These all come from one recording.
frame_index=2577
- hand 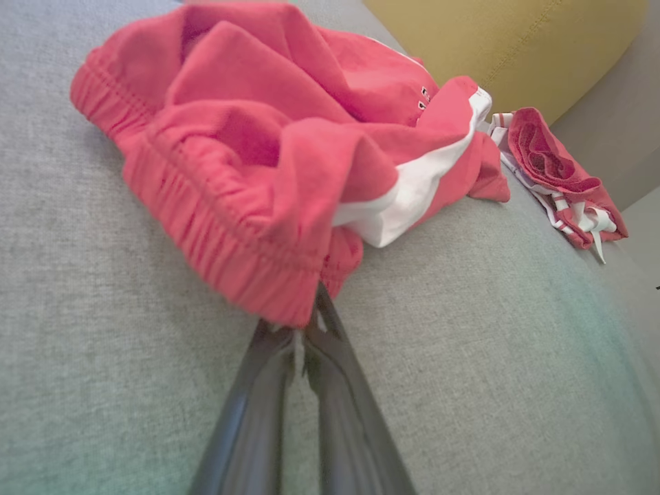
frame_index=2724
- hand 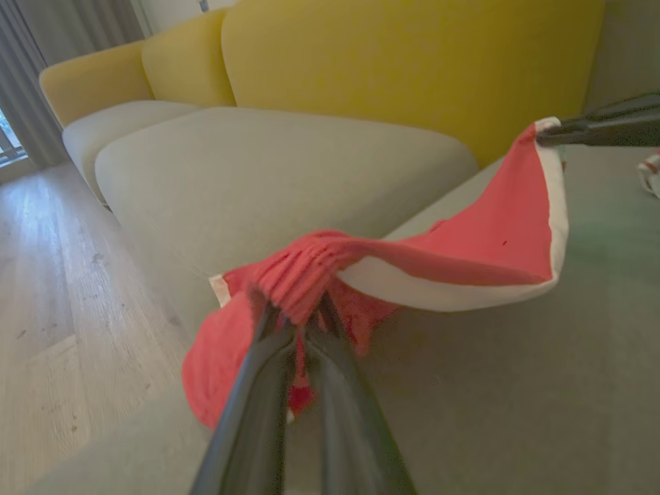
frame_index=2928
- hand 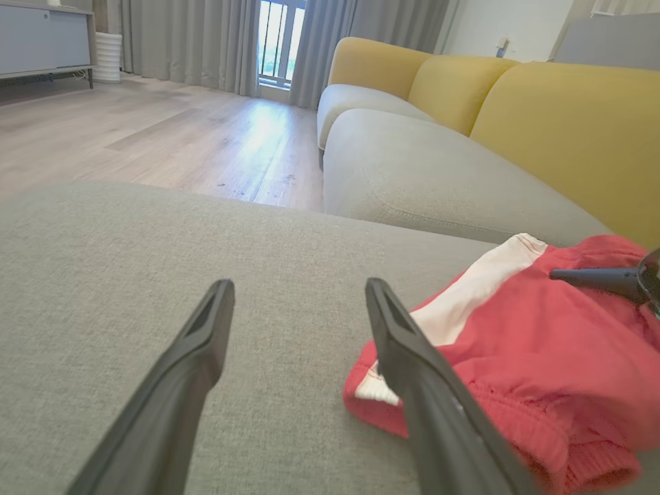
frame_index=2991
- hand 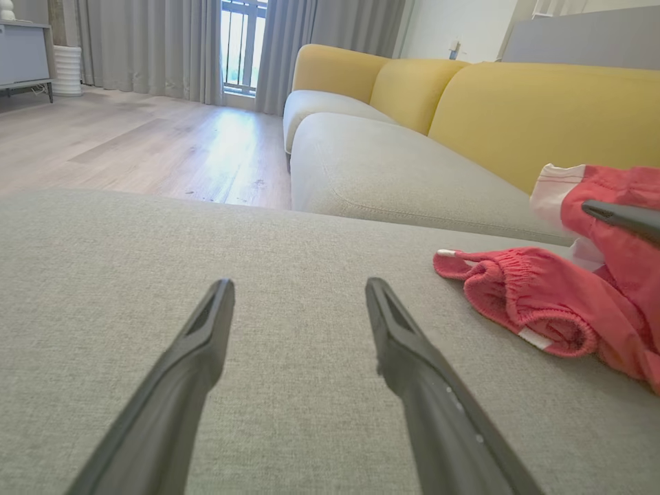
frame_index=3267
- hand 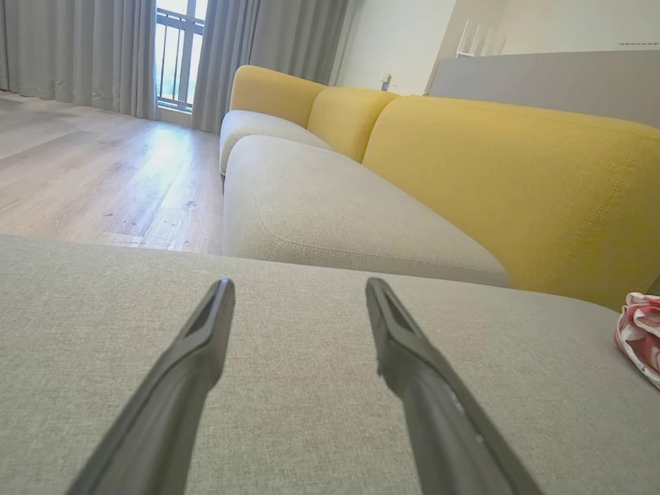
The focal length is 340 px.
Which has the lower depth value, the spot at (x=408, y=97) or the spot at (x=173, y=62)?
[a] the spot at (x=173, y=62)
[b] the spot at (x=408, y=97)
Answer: b
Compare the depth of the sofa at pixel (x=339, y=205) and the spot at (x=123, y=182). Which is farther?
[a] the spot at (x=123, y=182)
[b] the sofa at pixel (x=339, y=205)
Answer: a
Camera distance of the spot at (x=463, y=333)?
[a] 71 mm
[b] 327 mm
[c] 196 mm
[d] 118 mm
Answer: b
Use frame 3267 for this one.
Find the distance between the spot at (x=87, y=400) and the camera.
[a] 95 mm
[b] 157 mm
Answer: b
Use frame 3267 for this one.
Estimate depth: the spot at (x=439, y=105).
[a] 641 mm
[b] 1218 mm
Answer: b
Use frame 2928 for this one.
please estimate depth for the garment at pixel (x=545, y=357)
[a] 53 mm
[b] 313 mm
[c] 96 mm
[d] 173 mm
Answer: d
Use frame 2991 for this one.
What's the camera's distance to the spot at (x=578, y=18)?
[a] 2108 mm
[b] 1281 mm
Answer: b
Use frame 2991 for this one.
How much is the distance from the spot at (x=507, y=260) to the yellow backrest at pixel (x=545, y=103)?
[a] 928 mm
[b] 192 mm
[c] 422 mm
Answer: a
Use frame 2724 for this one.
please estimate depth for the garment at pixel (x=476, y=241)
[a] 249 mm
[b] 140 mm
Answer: a
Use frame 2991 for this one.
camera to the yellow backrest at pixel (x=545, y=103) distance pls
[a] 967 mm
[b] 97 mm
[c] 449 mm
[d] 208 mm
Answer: a
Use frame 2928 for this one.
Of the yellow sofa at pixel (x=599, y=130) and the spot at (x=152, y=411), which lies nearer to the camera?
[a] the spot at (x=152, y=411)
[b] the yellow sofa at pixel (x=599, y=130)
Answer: a
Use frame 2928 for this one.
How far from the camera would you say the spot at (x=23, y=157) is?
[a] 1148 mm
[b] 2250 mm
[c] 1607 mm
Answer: a
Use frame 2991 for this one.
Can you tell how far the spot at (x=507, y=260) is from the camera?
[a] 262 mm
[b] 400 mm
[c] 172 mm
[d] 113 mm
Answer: a
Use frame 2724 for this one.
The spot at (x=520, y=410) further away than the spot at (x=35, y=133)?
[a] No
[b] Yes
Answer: a
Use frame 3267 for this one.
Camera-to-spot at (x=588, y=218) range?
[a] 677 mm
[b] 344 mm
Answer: a
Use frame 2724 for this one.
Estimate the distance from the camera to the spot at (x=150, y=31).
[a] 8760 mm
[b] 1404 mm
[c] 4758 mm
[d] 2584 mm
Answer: d
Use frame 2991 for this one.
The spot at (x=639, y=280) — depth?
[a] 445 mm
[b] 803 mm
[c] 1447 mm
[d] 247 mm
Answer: d
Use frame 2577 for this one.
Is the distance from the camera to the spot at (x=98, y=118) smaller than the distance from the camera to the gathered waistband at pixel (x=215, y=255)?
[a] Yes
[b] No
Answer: b
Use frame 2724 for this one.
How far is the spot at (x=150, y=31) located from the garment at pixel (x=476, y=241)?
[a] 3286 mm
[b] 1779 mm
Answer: a
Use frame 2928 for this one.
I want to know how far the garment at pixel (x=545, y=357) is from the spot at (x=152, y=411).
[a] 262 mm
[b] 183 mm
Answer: b
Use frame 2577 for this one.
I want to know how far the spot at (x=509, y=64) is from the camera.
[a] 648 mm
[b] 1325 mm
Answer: a
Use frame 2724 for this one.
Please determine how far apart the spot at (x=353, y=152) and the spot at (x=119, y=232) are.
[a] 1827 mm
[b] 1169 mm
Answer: b
